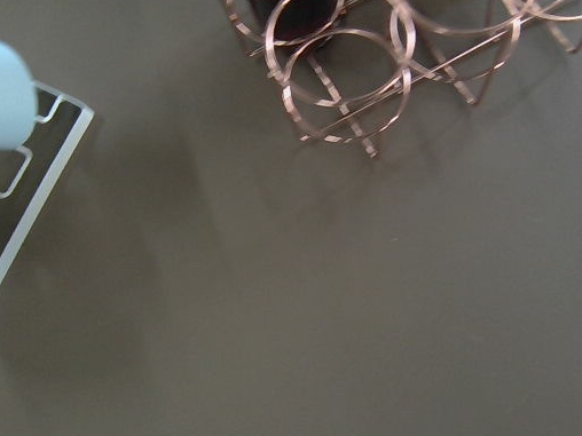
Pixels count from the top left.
Roughly how far is the surface at <504, 433> from the surface at <407, 102> in the actual scene? Spell it out.
=> twenty-five centimetres
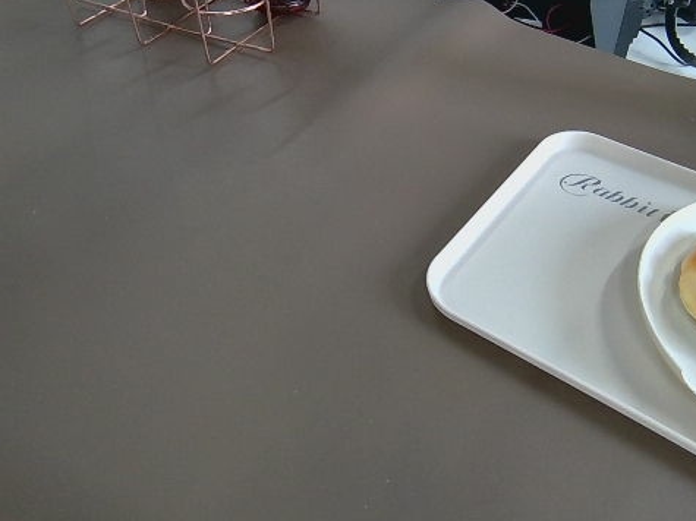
Roughly how far is the surface at <588, 277> from the surface at <542, 13> in the actual scene? Spell it out.
=> forty-six centimetres
